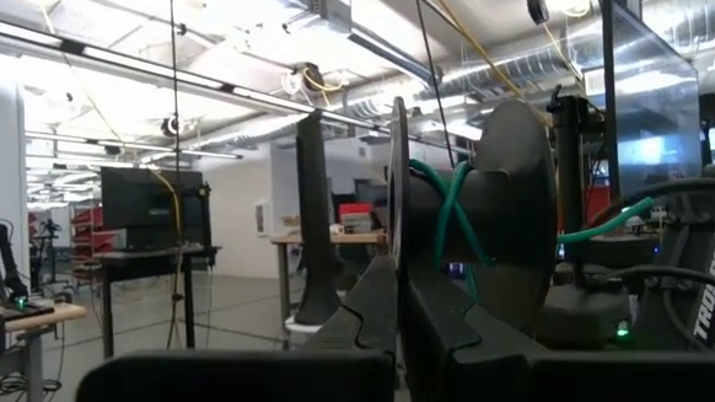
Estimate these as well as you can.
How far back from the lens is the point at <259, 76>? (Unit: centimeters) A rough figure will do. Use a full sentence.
Seen from the camera, the point at <259, 76> lies at a depth of 461 centimeters.

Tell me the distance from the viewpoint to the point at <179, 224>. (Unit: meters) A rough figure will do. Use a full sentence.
Measured from the camera, the point at <179, 224> is 2.39 meters away.

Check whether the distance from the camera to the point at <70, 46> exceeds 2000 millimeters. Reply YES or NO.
YES

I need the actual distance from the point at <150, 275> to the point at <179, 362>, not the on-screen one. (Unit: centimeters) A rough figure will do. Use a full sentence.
In the real scene, the point at <150, 275> and the point at <179, 362> are separated by 273 centimeters, point to point.

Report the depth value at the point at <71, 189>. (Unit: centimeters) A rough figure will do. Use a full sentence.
The point at <71, 189> lies at roughly 481 centimeters from the camera.

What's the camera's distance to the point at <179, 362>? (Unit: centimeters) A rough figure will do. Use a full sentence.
Measured from the camera, the point at <179, 362> is 3 centimeters away.

